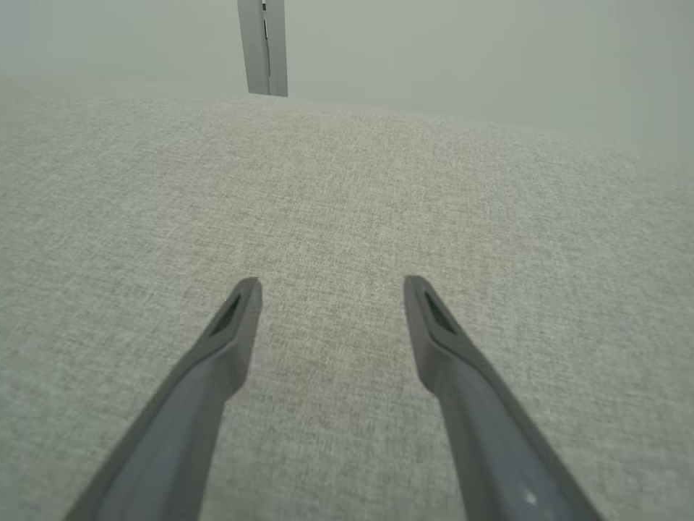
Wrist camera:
Question: please estimate depth for the spot at x=58, y=345
[cm]
Answer: Roughly 10.8 cm

Question: Camera distance of the spot at x=523, y=320 (cm)?
Answer: Roughly 13.4 cm

Question: Please give distance of the spot at x=58, y=345 from the spot at x=523, y=320. [cm]
Answer: Roughly 16.1 cm

